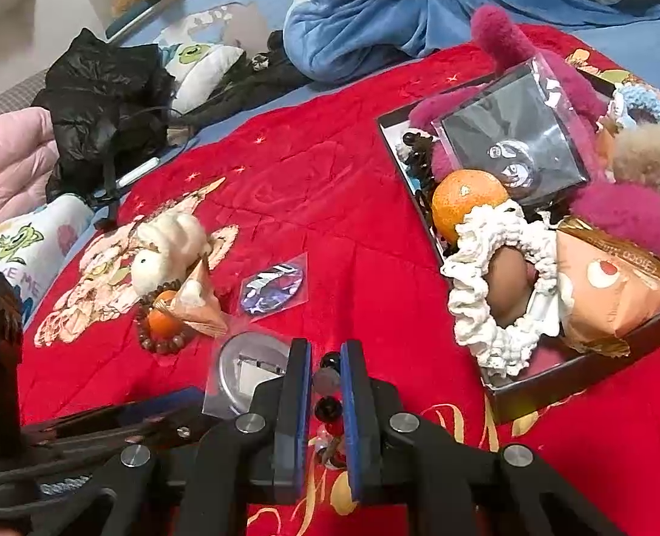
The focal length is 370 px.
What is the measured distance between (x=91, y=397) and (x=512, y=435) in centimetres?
32.6

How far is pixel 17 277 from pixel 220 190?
439 mm

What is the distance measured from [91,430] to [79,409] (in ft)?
0.473

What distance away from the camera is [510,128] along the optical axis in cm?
16.9

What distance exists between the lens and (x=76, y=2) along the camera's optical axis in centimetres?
98.3

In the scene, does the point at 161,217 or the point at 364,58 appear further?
the point at 364,58

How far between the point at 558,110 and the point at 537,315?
0.333 ft

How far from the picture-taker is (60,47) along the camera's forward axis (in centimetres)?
111.5

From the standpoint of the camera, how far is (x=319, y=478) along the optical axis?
160 millimetres

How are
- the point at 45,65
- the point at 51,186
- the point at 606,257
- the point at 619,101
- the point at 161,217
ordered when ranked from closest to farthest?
1. the point at 606,257
2. the point at 619,101
3. the point at 161,217
4. the point at 51,186
5. the point at 45,65

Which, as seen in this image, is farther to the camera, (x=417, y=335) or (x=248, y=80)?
(x=248, y=80)

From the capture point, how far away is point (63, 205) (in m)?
0.696

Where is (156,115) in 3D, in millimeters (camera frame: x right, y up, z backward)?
(-500, 439, -933)

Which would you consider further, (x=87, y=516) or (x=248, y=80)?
(x=248, y=80)

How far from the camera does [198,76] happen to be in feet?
3.407

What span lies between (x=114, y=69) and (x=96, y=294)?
0.968 m

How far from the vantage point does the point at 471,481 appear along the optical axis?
2.53 inches

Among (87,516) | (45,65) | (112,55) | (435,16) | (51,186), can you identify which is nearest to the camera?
(87,516)

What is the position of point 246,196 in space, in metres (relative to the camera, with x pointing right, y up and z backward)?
(-0.105, 0.090, -0.456)

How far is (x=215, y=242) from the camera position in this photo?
0.393 metres

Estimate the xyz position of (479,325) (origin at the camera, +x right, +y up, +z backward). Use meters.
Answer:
(0.054, -0.021, -0.126)

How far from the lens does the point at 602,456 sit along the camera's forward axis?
0.353ft

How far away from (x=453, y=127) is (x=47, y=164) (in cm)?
122.2
